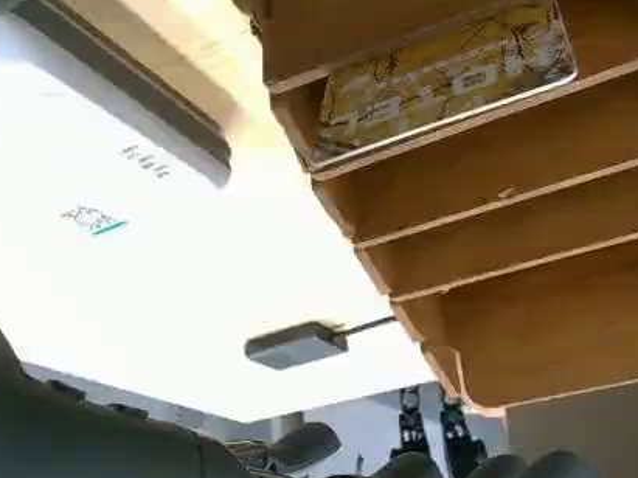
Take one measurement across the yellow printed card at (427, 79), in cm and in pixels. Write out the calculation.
Actual size ≈ 5.4 cm
Edges: (316, 117), (565, 32)
Size in the image = √((565 − 316)² + (117 − 32)²) = 263 px
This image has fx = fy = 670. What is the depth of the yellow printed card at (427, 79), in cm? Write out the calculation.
Depth = focal length × actual size / size in the image = 670 × 5.4 / 263 = 13.8 cm
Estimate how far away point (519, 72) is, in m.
0.127
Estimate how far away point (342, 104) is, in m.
0.146
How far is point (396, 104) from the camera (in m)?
0.137
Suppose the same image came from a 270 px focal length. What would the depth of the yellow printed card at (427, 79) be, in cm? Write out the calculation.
Depth = focal length × actual size / size in the image = 270 × 5.4 / 263 = 5.5 cm
